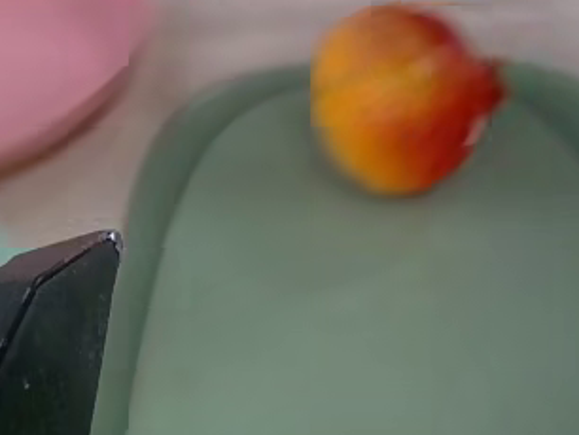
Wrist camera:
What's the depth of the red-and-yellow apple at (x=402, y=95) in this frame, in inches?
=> 10.0 inches
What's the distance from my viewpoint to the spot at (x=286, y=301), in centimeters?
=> 26.0 centimeters
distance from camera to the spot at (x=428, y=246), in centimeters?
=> 26.9 centimeters
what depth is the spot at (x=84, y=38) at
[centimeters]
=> 36.5 centimeters
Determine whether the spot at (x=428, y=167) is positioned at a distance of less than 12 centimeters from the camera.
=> Nope
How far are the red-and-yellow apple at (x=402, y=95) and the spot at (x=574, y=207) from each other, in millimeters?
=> 81 millimeters
